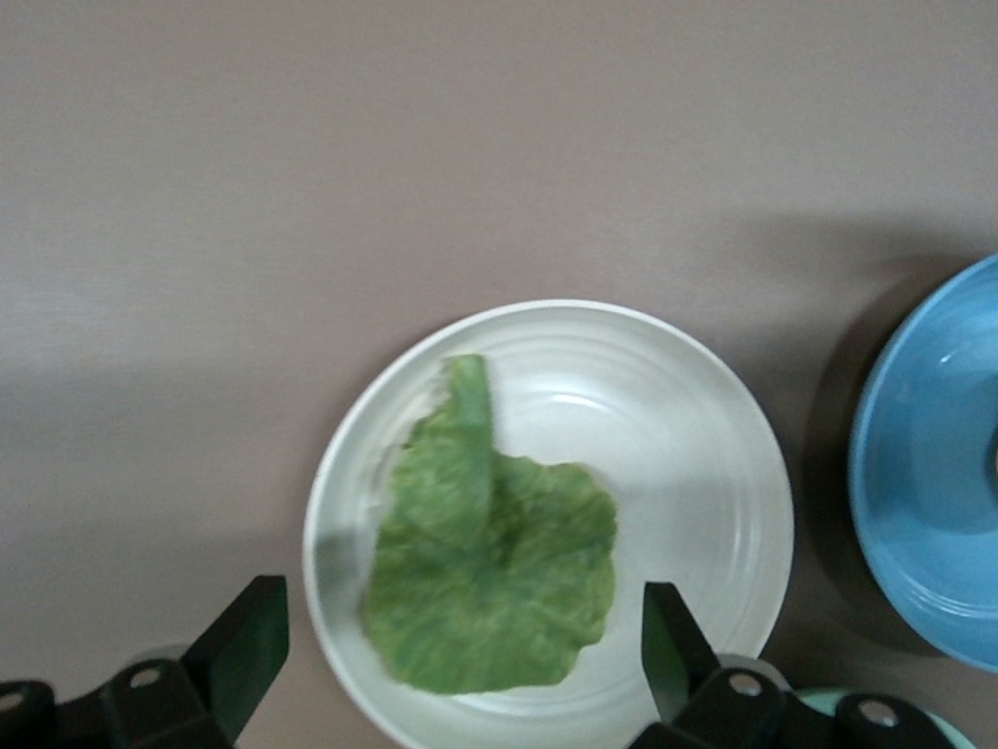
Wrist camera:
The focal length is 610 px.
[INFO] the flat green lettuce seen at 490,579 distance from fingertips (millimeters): 85
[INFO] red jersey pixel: no red jersey in this image
